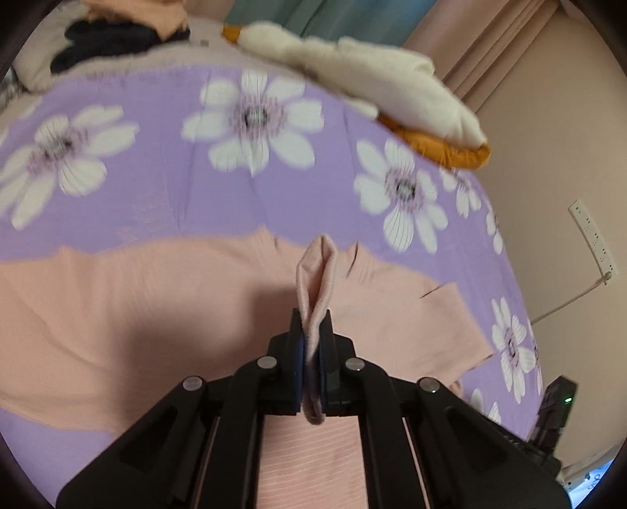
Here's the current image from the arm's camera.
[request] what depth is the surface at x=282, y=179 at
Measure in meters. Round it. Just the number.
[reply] 0.30
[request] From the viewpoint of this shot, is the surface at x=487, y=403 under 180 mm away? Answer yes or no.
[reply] No
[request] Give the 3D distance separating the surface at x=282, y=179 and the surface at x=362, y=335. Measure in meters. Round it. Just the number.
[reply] 0.22
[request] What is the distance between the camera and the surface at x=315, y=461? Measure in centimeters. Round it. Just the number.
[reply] 14
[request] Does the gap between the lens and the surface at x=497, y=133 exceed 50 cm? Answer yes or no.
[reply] Yes
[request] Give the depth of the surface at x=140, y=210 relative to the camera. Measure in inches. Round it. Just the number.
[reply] 7
